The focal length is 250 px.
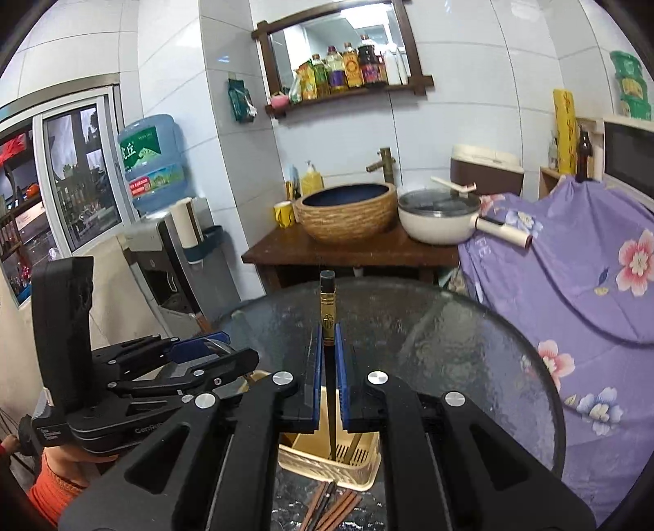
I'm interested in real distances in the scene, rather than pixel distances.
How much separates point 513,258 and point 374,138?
77.3 cm

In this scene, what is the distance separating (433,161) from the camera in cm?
97.6

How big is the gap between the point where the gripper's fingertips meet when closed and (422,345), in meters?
0.364

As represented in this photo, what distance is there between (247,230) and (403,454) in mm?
1051

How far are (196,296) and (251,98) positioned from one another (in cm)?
92.4

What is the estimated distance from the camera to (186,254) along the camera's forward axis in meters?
0.858

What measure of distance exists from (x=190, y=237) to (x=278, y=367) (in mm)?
624

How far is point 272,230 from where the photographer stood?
1180 millimetres

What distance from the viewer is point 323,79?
87.2 cm

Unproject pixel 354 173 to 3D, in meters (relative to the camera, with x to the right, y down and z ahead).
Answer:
(0.134, -0.424, 1.129)

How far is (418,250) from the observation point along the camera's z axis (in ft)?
2.432

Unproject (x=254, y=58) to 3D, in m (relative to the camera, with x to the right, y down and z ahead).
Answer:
(-0.365, -1.033, 0.912)

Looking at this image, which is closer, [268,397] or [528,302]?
[268,397]

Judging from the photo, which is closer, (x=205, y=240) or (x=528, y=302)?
(x=528, y=302)

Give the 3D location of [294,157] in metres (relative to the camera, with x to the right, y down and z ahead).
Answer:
(-0.159, -0.534, 1.184)

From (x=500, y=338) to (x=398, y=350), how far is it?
0.208 m

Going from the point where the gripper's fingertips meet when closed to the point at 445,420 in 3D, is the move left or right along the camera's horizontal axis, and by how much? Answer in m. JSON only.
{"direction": "right", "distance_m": 0.034}

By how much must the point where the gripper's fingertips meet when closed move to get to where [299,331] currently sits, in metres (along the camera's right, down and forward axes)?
(-0.060, 0.110, 0.400)

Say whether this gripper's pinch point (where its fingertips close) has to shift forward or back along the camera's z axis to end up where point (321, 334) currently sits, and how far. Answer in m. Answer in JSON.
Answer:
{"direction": "back", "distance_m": 0.019}

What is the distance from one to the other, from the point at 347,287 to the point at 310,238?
0.397 meters

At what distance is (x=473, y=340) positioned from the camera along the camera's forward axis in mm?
400

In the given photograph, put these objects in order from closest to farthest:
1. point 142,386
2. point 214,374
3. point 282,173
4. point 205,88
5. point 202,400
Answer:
point 202,400 → point 142,386 → point 214,374 → point 205,88 → point 282,173

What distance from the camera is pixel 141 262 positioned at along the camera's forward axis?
90.5cm

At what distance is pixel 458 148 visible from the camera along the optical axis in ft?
2.541

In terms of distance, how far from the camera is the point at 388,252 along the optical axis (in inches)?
30.18

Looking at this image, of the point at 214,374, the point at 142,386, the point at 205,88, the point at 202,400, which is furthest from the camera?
the point at 205,88
